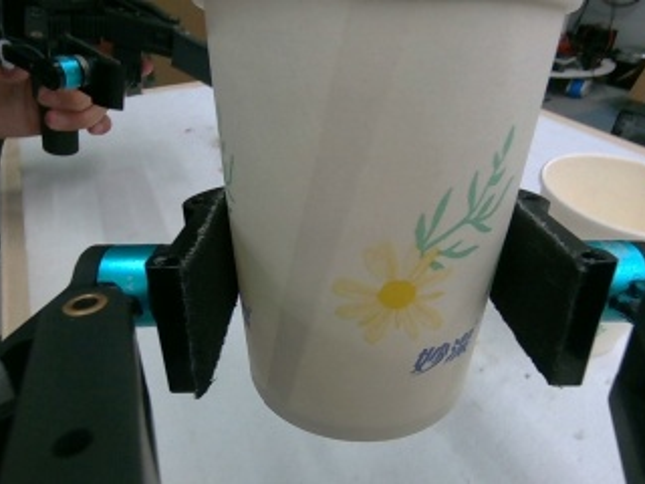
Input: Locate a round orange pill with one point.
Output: not in the image
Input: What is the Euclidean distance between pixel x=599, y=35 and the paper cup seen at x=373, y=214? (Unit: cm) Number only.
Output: 356.0
